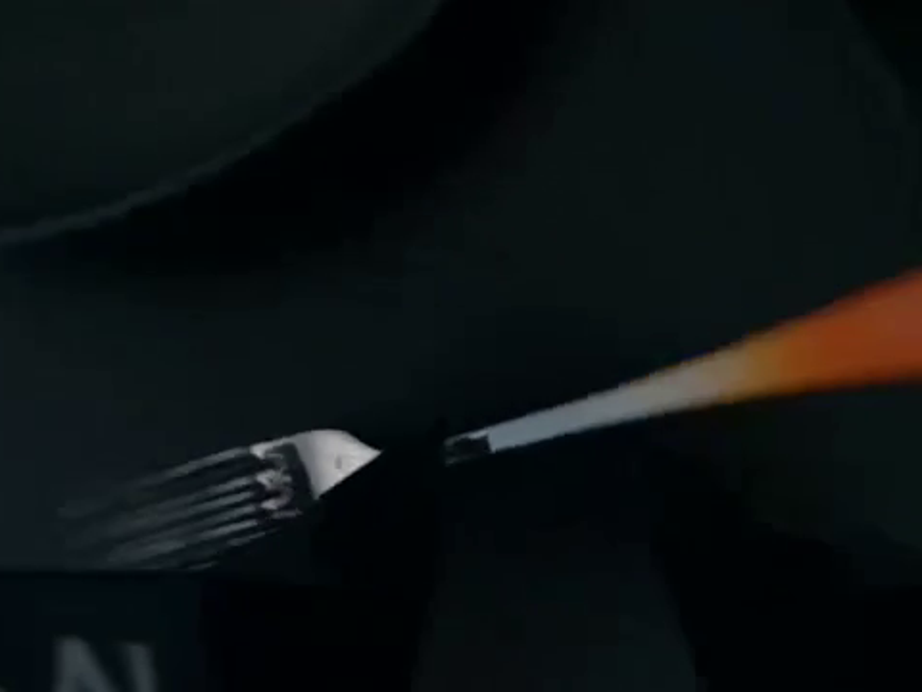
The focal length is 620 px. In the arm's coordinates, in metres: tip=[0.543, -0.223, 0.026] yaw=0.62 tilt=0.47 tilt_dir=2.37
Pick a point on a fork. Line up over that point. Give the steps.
Fork: pixel (650, 404)
Going straight down, the gripper lands at: (558, 456)
Error right in the picture ≈ 0.018 m
Error up in the picture ≈ 0.010 m
Picture right, in the arm's axes = (cos(yaw), sin(yaw)) = (cos(0.62), sin(0.62)) = (0.814, 0.581)
Picture up, in the arm's axes = (-sin(yaw), cos(yaw)) = (-0.581, 0.814)
Move = error right * picture right + error up * picture up = 0.018 * (0.814, 0.581) + 0.010 * (-0.581, 0.814) = (0.009, 0.019) m
New position = tip + move = (0.543, -0.223) + (0.009, 0.019) = (0.552, -0.204) m
Length of the move = sqrt(0.009^2 + 0.019^2) = 0.021 m
Lined up to begin with (within 0.02 m)? 0.021 >= 0.02, so no
